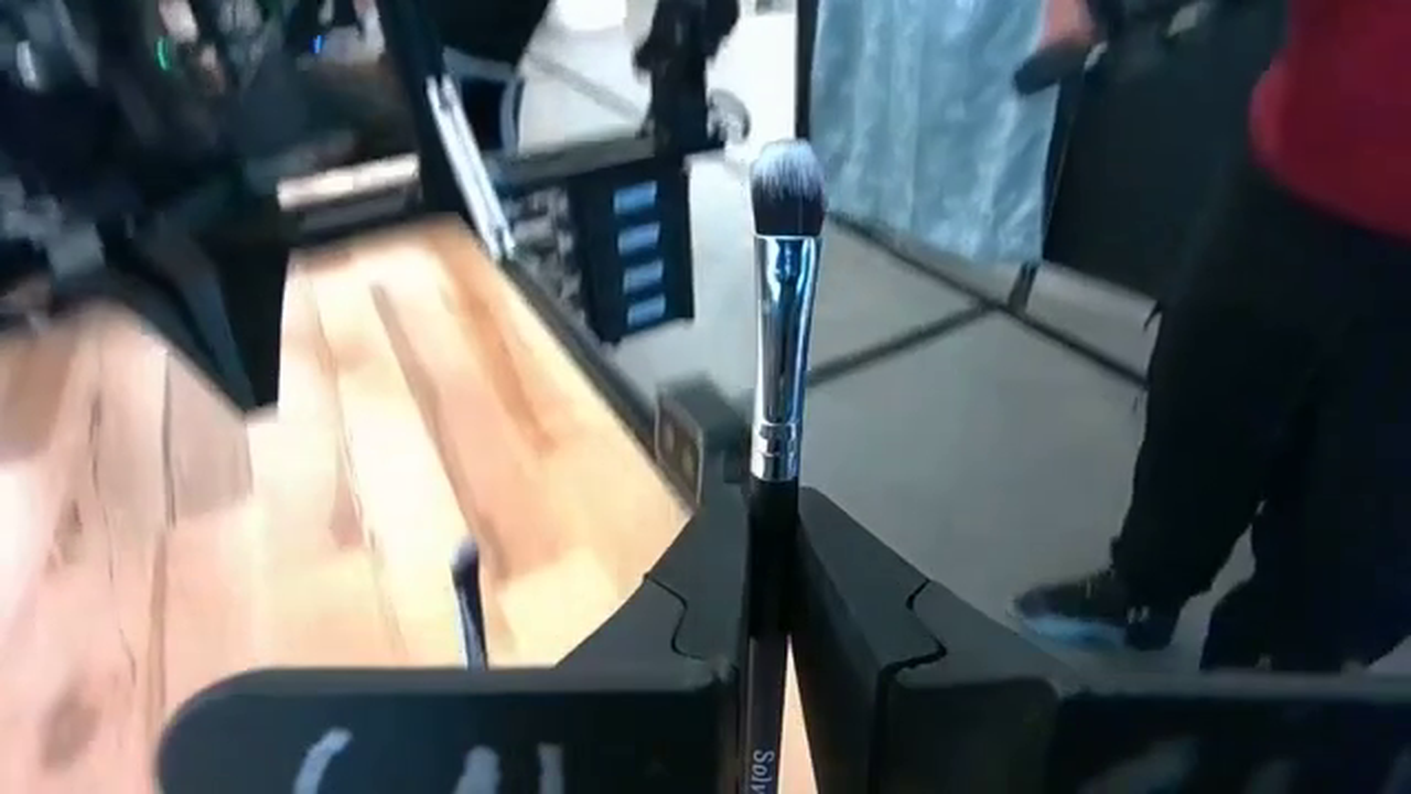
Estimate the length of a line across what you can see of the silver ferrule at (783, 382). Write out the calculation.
Actual span ≈ 3.1 cm
Endpoints: (781, 480), (788, 240)
Apparent span = √((788 - 781)² + (480 - 240)²) = 240 px
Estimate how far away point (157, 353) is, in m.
0.47
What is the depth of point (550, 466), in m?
0.37
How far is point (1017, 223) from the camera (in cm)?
208.1
